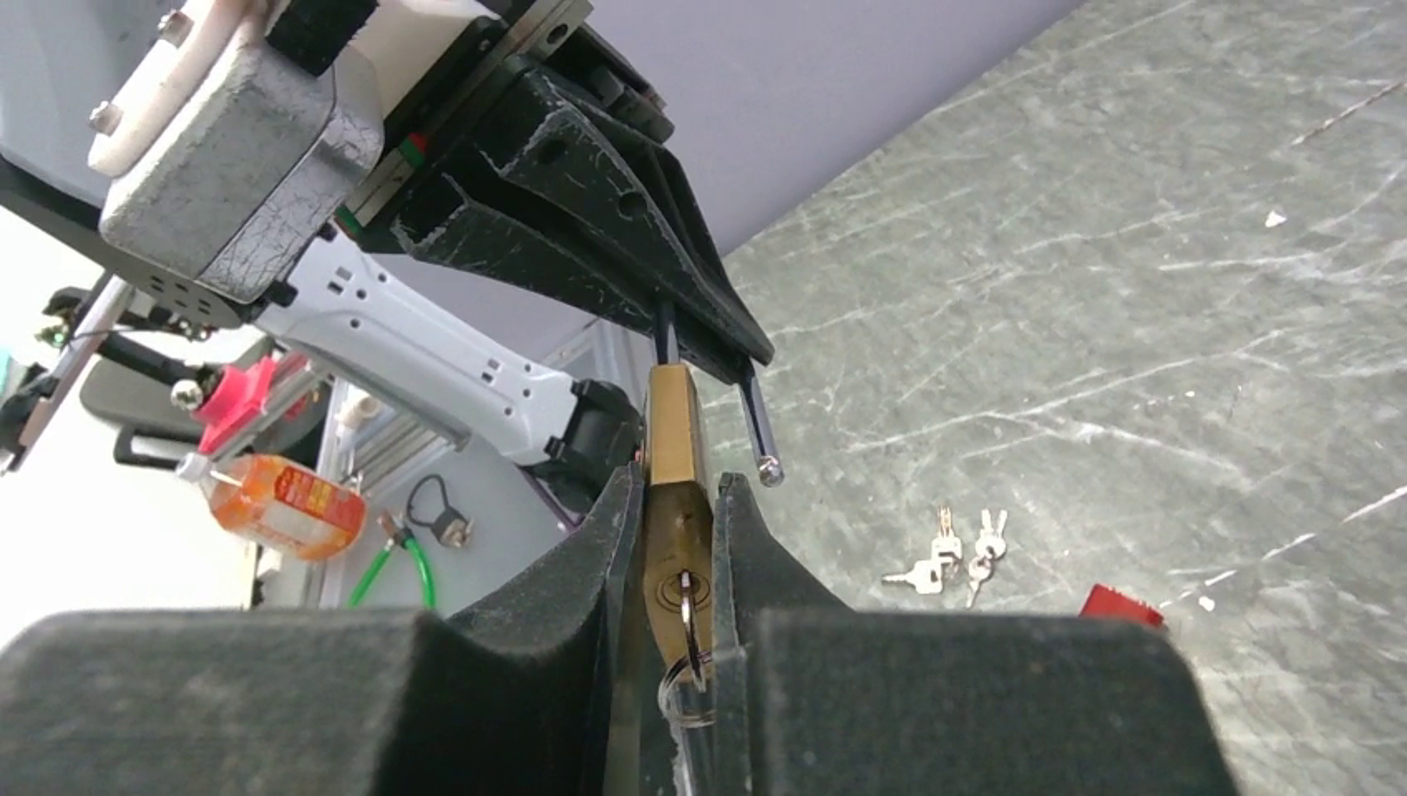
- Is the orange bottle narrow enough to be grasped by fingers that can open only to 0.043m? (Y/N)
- N
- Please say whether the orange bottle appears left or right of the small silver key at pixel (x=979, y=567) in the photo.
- Left
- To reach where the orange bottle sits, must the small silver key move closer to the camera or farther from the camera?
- Farther
